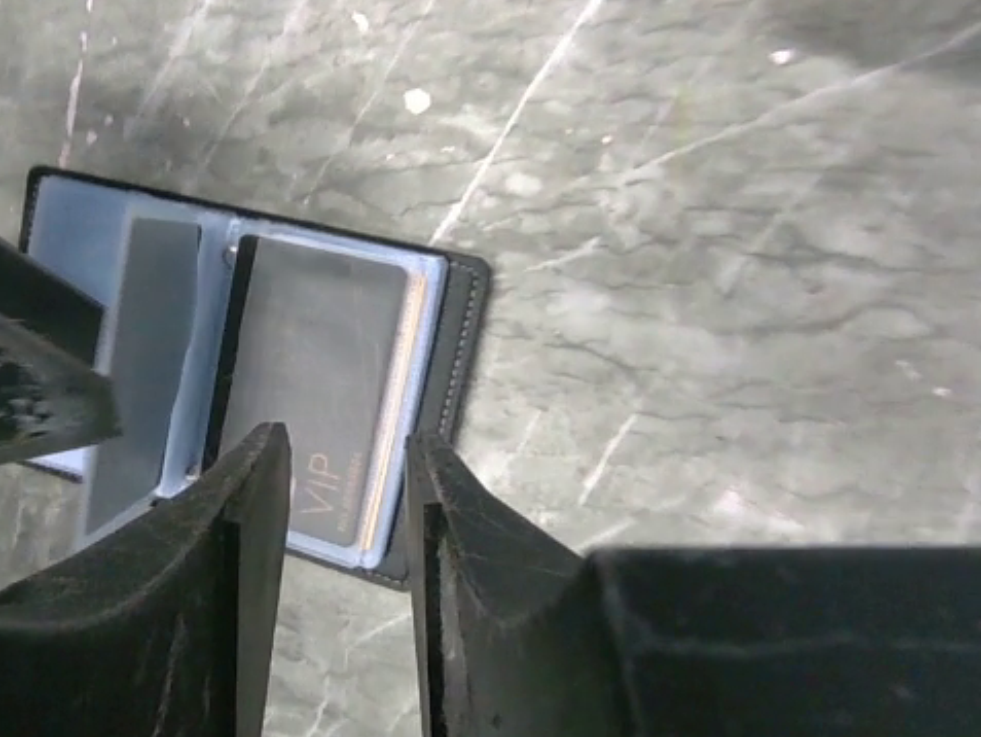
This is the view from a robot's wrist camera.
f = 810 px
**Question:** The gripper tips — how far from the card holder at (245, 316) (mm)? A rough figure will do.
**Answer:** 107

